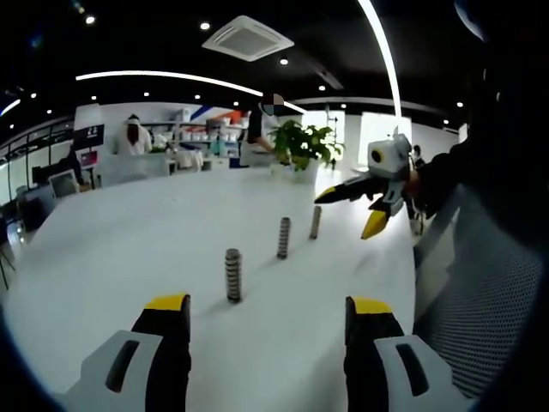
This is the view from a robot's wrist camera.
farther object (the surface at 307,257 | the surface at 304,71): surface at 304,71
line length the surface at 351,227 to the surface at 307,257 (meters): 0.173
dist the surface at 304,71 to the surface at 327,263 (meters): 4.060
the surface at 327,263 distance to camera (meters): 0.242
